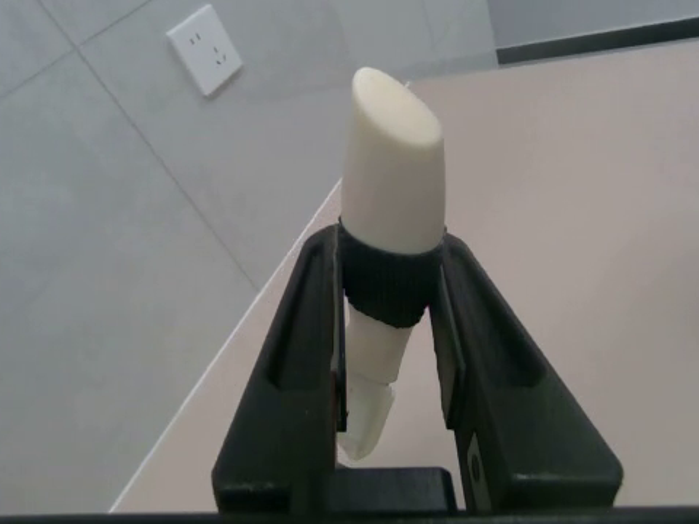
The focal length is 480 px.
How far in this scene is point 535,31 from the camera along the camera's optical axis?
189.6 cm

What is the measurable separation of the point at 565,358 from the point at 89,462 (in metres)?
0.493

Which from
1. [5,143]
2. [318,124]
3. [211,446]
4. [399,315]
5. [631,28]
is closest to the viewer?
[399,315]

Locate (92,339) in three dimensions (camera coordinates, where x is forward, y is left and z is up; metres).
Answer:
(0.477, 0.261, -0.080)

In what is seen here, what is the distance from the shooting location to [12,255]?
1.354 feet

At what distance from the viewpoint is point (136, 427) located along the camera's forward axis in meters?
0.525

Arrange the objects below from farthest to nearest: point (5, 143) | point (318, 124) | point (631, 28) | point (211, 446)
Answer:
1. point (631, 28)
2. point (318, 124)
3. point (211, 446)
4. point (5, 143)

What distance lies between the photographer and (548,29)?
188.4 cm

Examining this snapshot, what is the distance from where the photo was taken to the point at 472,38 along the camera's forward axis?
1.317 meters

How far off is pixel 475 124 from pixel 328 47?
28.2 centimetres

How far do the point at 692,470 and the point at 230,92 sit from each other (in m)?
0.616

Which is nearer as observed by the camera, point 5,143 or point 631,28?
point 5,143

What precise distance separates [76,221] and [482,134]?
2.037ft

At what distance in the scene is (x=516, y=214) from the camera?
0.630 metres

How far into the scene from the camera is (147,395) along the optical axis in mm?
535

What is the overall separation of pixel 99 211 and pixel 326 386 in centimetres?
48.1

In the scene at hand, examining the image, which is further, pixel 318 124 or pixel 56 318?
pixel 318 124

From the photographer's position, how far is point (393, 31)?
94.7 centimetres

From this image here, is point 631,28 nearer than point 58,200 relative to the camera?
No

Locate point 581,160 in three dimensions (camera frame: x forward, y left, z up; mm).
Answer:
(666, -328, 143)

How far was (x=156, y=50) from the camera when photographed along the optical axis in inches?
20.37

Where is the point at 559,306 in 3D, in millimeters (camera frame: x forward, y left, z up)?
(504, -226, -48)

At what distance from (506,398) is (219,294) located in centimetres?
58.0
